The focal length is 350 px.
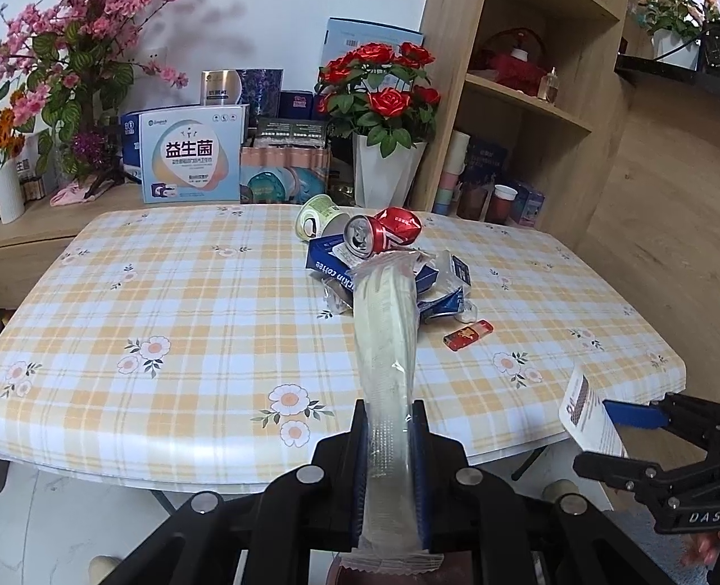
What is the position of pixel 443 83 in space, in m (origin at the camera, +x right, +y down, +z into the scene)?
(0.184, -0.494, 0.686)

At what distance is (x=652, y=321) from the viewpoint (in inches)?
25.30

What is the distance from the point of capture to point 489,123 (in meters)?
1.001

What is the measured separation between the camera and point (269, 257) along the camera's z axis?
1.749ft

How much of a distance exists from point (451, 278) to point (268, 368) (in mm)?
285

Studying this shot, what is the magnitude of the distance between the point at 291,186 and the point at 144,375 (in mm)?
533

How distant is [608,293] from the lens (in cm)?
64.5

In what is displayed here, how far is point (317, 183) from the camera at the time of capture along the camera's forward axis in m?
0.733

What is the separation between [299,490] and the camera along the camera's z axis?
6.8cm

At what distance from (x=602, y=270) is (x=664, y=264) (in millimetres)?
220

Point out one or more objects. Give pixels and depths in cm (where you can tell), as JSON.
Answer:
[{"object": "tabletop", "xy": [164, 306], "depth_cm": 39.9}, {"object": "long clear wrapper", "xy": [386, 362]}]

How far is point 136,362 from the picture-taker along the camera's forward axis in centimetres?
31.8

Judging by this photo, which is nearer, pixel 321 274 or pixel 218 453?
pixel 218 453

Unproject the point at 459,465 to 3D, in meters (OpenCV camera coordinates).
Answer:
(0.026, 0.045, 0.079)

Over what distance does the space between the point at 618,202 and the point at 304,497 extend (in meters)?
1.060

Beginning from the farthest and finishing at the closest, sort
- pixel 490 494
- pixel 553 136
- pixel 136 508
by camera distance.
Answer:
pixel 553 136
pixel 136 508
pixel 490 494

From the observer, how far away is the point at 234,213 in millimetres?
659

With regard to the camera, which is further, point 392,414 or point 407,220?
point 407,220
